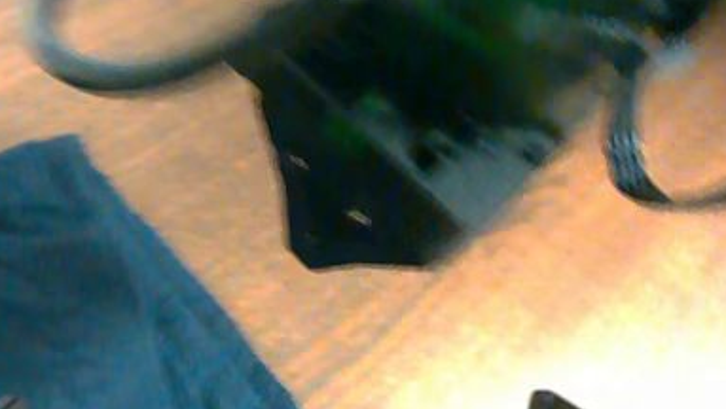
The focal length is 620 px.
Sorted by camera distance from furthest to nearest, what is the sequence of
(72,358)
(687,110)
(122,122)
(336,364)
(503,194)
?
1. (687,110)
2. (122,122)
3. (336,364)
4. (72,358)
5. (503,194)

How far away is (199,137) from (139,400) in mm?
171

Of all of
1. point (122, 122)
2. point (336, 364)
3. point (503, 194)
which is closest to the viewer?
point (503, 194)

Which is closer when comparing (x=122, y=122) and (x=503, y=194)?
(x=503, y=194)

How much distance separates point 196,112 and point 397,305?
0.174 m

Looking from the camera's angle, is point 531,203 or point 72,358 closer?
point 72,358

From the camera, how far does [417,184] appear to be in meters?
0.120

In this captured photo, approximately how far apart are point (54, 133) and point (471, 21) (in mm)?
297

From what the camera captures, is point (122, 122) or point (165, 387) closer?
point (165, 387)

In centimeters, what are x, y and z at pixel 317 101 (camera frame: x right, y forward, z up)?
(-0.9, 12.4, 2.1)

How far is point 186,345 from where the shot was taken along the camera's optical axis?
28.0 cm

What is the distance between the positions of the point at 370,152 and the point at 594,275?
30.6 cm

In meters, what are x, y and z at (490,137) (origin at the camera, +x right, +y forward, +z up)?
(0.026, 0.132, 0.014)

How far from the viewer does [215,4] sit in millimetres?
453

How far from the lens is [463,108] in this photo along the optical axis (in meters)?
0.134

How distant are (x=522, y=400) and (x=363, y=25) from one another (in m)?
0.250

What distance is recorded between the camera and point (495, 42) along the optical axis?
126 millimetres

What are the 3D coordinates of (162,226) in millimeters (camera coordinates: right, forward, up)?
(-110, 327, -12)

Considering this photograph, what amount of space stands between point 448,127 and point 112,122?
0.288 meters

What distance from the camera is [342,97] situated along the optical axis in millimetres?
123

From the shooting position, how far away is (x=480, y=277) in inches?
14.47

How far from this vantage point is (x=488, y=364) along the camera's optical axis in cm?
33.4

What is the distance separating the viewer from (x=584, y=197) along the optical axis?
43.2 centimetres
